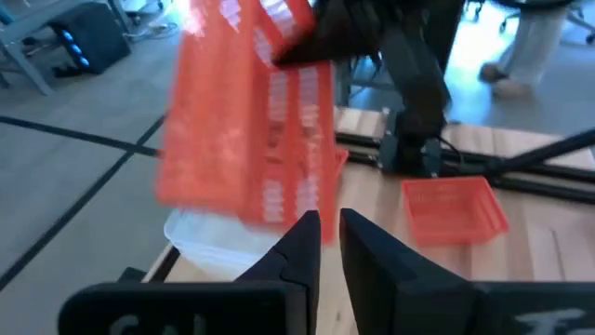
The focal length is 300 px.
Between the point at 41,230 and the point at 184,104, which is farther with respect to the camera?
the point at 41,230

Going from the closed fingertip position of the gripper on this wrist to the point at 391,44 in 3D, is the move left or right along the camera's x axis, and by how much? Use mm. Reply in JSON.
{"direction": "right", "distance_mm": 43}

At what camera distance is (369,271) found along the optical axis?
0.07 meters

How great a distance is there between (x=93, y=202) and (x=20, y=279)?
49.5cm

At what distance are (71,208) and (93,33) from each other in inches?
73.59

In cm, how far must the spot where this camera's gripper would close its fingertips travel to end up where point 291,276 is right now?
5.1

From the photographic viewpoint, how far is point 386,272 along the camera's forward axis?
0.06 metres

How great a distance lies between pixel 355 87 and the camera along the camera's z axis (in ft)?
7.65

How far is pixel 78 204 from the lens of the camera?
1.82 metres

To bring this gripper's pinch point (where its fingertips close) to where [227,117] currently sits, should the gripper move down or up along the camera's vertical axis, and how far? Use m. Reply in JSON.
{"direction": "up", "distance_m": 0.051}

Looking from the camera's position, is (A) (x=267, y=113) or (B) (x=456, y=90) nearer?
(A) (x=267, y=113)

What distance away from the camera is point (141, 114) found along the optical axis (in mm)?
2382

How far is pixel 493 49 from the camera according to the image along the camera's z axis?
238.8 cm

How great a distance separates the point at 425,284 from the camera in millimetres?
57

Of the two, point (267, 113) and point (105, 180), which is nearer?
point (267, 113)

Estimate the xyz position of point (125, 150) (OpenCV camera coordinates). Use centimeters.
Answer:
(-123.2, -14.3, 211.1)

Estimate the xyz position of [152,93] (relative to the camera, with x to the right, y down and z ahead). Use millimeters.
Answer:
(-1281, -664, 2582)

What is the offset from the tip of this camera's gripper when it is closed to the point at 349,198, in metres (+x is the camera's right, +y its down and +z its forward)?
(0.088, 0.038, 0.503)

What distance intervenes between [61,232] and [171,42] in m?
2.33

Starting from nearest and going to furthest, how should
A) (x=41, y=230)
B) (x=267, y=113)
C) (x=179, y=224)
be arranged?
(x=267, y=113)
(x=179, y=224)
(x=41, y=230)

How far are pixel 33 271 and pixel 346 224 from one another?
207.4 centimetres

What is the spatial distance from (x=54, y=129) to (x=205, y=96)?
2.91 meters

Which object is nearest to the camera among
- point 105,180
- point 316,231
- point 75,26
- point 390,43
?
point 316,231

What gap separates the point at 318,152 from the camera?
0.23 meters

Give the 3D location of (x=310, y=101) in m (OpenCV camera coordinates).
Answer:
(0.008, -0.055, 0.242)

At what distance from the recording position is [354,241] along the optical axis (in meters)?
0.08

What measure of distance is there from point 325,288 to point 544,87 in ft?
7.68
